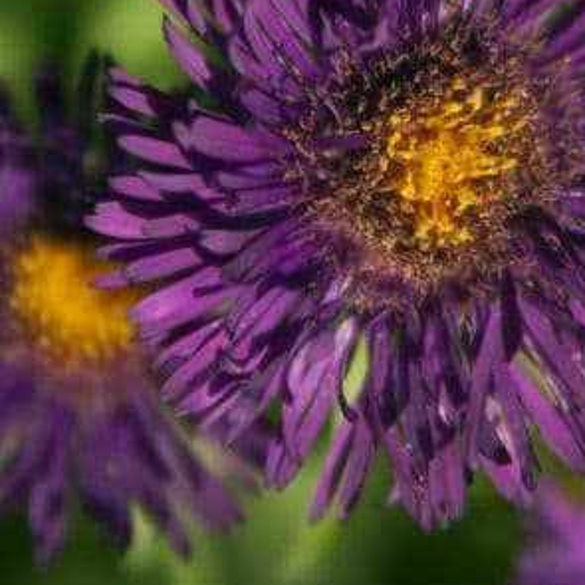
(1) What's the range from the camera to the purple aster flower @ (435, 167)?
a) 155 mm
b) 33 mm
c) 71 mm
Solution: a)
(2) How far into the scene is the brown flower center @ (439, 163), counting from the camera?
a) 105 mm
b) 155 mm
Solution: b)
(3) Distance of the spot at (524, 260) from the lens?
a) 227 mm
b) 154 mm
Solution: b)
